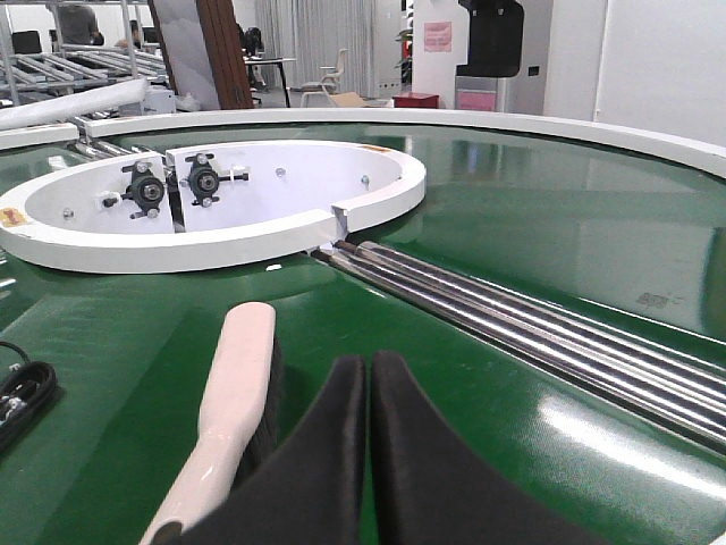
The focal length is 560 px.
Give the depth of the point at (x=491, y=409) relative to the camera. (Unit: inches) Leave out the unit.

15.5

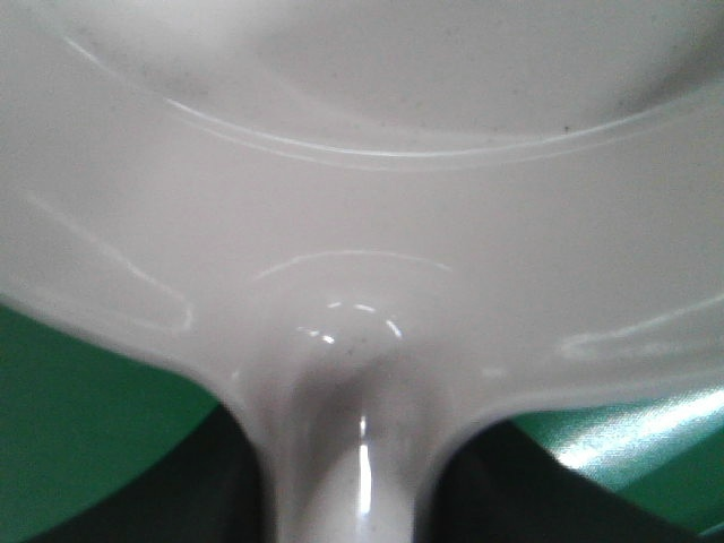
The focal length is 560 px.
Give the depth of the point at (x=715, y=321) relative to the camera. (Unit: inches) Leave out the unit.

3.7

